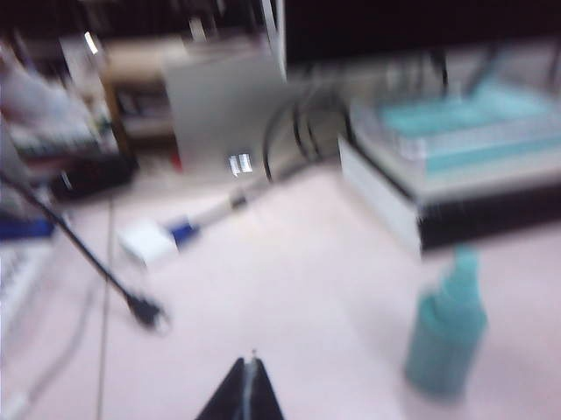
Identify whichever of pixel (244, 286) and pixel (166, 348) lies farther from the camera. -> pixel (244, 286)
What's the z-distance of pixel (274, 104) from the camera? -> 567 millimeters
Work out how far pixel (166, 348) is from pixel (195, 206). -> 227 millimeters
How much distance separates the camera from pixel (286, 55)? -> 381 millimeters
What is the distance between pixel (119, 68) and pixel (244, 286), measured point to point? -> 389 millimeters
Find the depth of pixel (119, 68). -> 578 millimeters
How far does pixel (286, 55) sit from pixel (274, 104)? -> 187 millimeters
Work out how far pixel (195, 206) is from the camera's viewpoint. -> 528 millimeters
